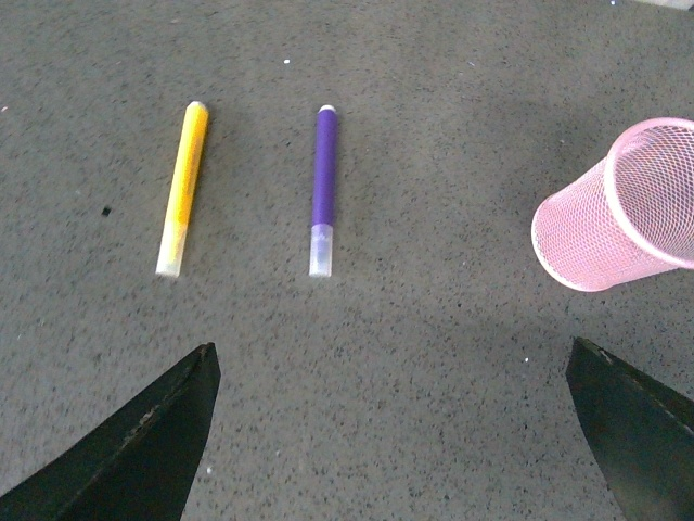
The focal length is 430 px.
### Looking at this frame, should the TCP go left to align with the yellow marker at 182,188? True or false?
True.

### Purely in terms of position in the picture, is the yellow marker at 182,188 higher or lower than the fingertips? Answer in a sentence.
In the picture, the yellow marker at 182,188 appears higher than the fingertips.

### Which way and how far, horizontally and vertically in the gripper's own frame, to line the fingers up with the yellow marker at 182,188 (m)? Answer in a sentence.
To center the yellow marker at 182,188 on the tool axis, the gripper moves 0.124 m to the left and 0.035 m down.

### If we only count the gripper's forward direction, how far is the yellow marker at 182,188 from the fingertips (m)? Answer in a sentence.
Ignoring sideways offset, the yellow marker at 182,188 is ahead of the fingertips along the approach axis by 0.214 m.

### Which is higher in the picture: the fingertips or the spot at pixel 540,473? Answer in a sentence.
The fingertips are higher in the picture.

